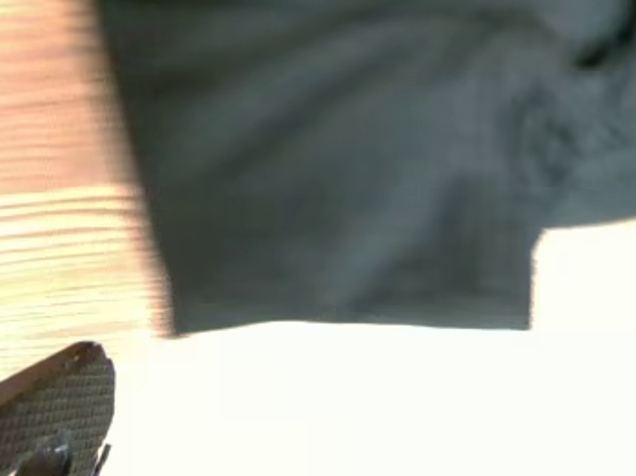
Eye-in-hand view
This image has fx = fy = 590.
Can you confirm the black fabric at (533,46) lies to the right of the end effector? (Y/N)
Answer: Y
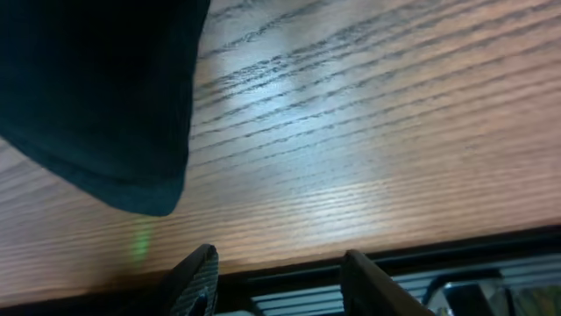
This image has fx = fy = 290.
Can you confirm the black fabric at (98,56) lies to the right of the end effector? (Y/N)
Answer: N
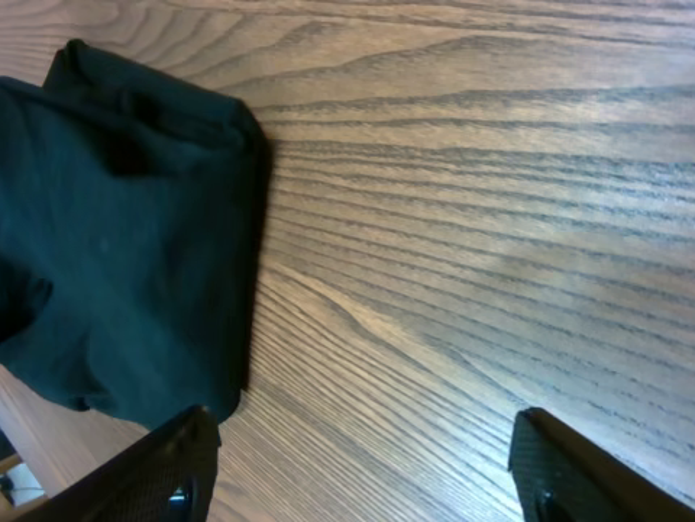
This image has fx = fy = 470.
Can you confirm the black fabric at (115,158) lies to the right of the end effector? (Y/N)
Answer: N
